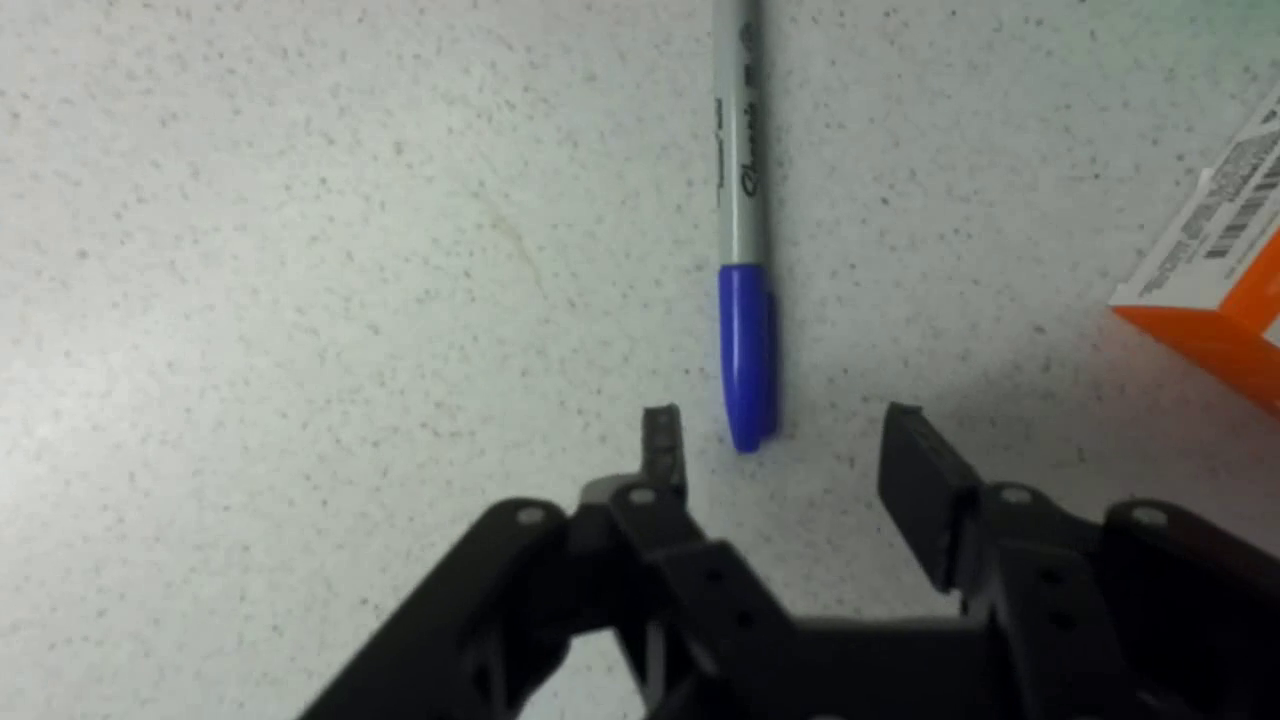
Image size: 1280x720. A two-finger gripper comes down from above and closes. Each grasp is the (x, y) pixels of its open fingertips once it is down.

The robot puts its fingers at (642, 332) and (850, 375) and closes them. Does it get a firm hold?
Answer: Yes

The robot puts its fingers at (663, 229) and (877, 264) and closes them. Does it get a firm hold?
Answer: No

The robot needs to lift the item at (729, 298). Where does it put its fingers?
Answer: [[682, 358], [808, 349]]

